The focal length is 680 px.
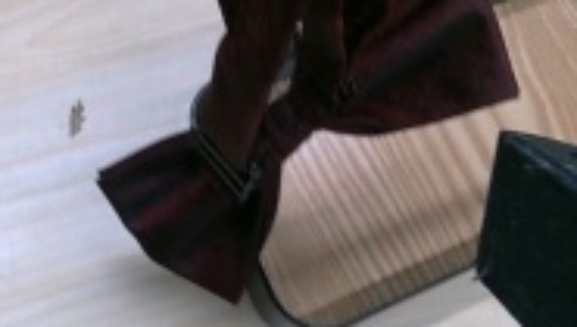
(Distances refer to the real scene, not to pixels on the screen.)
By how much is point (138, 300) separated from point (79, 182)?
52 millimetres

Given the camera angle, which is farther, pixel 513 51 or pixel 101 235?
pixel 513 51

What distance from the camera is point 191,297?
0.248 m

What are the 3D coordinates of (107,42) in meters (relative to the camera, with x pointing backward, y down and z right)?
(-0.281, -0.052, -0.077)

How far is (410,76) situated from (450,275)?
0.092m

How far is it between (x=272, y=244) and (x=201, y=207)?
56 mm

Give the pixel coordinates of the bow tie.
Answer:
(310, 91)

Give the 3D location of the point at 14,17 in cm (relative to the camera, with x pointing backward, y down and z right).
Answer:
(-27.6, -6.3, -11.7)

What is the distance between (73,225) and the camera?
24.9 cm

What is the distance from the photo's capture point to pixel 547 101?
11.81 inches

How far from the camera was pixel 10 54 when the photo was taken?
0.884 feet

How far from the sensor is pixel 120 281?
0.244 meters

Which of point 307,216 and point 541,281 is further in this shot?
point 307,216

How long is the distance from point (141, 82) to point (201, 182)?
0.092 metres

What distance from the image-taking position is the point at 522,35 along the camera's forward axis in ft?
1.015

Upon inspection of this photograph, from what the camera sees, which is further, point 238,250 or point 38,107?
point 38,107

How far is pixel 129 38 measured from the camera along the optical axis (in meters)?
0.284

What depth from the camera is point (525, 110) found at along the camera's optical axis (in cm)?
29.6
